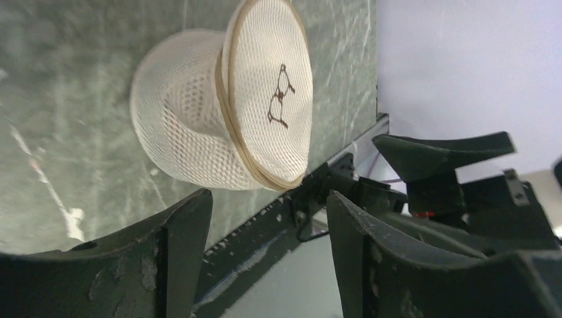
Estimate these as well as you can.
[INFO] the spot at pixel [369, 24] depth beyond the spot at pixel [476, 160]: 299 mm.
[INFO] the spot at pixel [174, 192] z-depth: 324 mm.
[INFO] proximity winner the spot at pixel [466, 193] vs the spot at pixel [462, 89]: The spot at pixel [466, 193].
